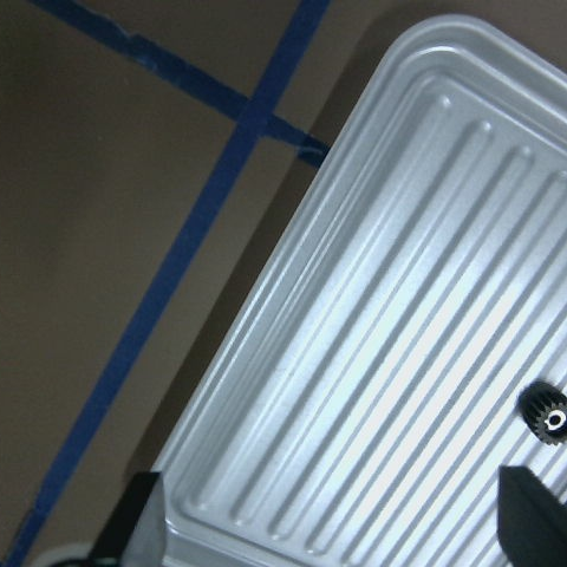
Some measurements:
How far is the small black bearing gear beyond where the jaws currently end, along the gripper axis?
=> 3.0 inches.
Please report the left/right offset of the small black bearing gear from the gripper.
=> Right 4.1 inches.
